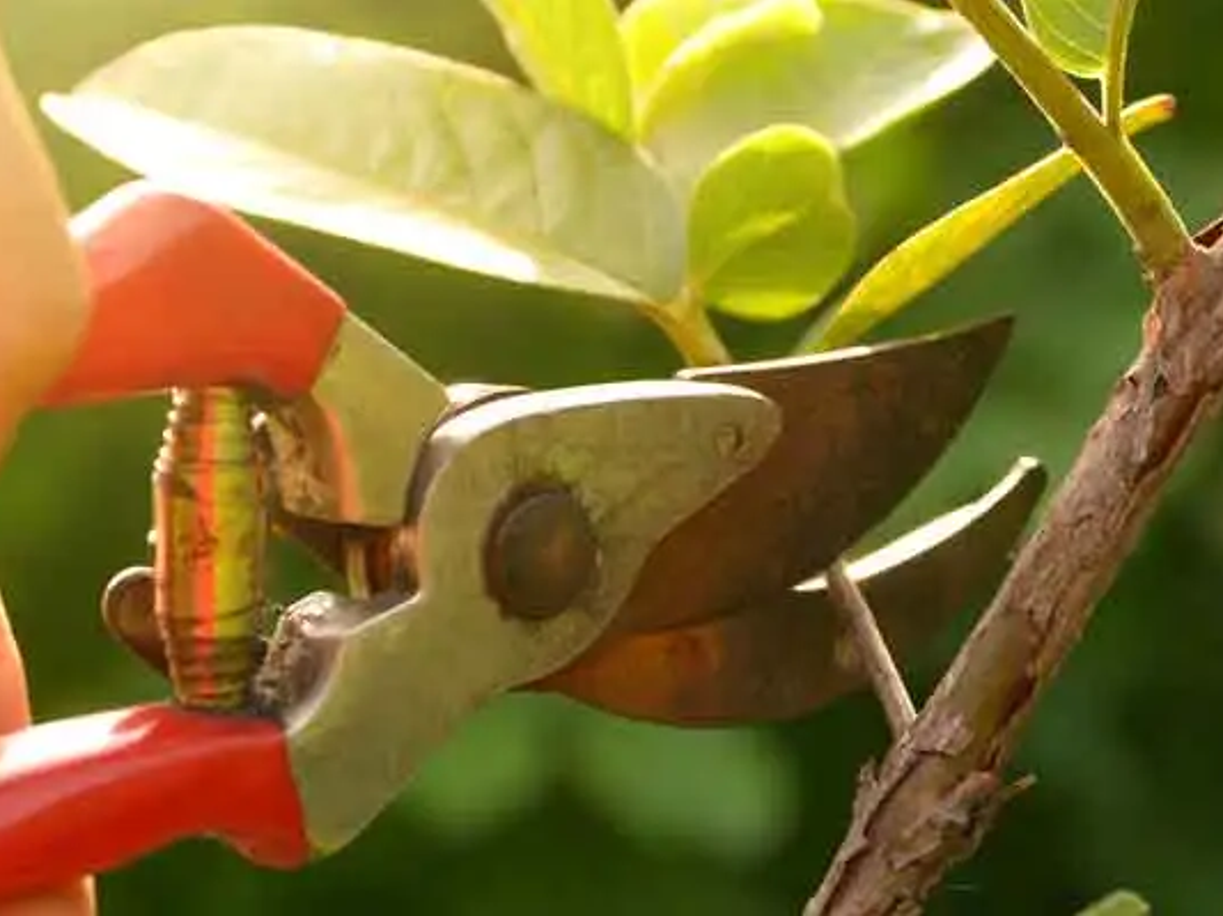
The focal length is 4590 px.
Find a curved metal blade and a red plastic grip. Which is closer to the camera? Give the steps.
Curved metal blade: pixel (808, 625), depth: about 45.9 cm
Red plastic grip: pixel (191, 301), depth: about 40.7 cm
Comparison: 40.7 < 45.9
Answer: red plastic grip
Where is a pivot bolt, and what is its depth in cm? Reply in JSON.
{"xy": [540, 554], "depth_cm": 41.7}
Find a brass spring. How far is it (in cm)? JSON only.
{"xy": [209, 547], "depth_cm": 41.2}
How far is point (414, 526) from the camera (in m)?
0.415
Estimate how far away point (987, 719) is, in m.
0.432
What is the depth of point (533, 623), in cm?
42.1
